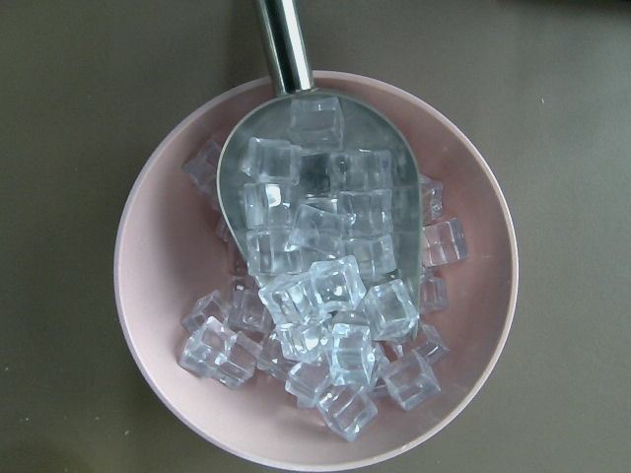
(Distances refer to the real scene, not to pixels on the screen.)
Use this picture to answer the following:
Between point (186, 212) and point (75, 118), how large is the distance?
0.12 metres

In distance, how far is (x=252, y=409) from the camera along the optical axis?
0.872 feet

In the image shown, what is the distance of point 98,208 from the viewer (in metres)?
0.32

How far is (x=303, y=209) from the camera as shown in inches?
8.98

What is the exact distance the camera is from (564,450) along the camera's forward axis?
0.33 meters

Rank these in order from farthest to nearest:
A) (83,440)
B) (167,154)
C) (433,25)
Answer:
(83,440) → (433,25) → (167,154)

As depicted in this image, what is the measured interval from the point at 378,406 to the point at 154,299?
0.14 meters

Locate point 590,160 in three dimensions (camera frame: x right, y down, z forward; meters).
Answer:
(0.192, -0.053, 0.319)

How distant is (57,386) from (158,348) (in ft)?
0.47

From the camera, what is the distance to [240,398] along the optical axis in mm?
269

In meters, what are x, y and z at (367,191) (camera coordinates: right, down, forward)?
(0.026, -0.022, 0.231)

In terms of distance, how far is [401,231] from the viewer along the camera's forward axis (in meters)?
0.23

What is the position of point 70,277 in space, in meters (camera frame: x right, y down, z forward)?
(-0.176, 0.030, 0.326)

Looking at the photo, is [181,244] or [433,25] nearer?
[181,244]

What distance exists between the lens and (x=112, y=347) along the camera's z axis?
12.96 inches

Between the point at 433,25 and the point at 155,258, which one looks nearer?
the point at 155,258

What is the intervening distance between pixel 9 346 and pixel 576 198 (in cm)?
41.9

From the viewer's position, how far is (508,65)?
315mm

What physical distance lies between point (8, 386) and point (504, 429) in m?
0.36

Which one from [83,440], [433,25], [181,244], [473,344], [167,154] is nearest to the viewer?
[167,154]

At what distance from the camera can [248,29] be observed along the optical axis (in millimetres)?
314

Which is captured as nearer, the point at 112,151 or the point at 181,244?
the point at 181,244

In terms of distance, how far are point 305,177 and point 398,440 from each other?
145 mm
